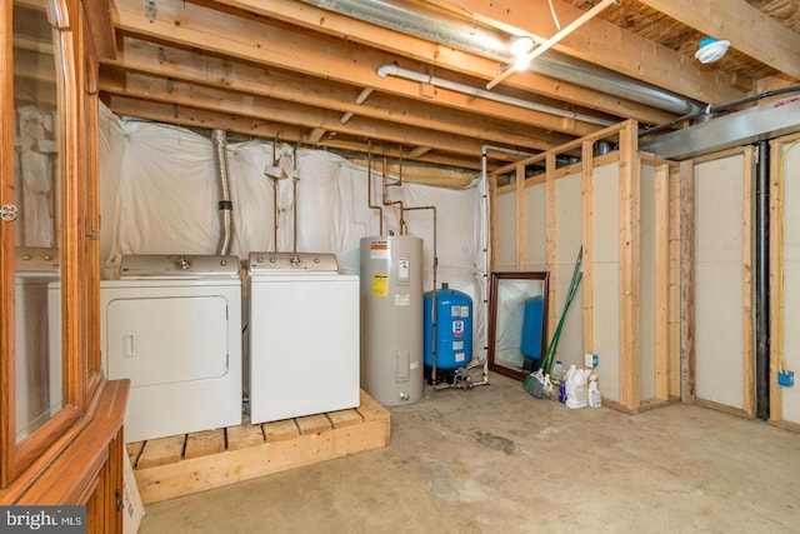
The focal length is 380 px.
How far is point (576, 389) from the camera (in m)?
3.21
